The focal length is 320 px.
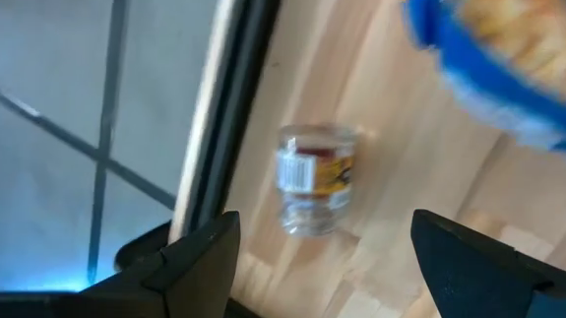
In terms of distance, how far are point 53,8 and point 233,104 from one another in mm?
1675

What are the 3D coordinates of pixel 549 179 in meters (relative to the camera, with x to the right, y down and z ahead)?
(0.127, 0.010, 0.145)

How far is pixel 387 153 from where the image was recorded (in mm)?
175

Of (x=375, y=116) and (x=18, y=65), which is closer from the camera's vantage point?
(x=375, y=116)

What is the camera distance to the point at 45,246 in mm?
1955

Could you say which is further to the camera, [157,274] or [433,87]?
[433,87]

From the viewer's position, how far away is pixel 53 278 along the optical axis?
2.010 meters

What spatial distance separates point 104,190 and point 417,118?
1.698 meters

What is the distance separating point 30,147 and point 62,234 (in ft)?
1.675

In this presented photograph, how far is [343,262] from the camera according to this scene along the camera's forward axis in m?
0.203

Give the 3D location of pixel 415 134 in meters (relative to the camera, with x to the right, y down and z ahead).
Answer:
(0.071, -0.013, 0.166)

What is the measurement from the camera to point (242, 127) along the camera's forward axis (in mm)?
209

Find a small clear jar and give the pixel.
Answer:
(316,177)

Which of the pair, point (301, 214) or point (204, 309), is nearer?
point (204, 309)

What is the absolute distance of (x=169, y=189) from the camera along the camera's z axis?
1376 mm

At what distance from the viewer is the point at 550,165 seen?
14.3 cm

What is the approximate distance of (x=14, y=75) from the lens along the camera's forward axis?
1653 millimetres

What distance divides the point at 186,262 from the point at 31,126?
81.78 inches
